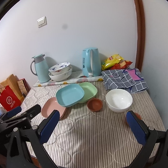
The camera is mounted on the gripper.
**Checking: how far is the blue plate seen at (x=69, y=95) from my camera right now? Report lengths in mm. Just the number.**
420

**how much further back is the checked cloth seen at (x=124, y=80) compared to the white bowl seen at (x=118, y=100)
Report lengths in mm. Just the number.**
84

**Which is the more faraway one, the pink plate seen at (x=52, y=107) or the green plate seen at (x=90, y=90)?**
green plate

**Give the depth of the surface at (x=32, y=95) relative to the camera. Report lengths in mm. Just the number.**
533

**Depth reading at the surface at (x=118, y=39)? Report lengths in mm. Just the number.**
527

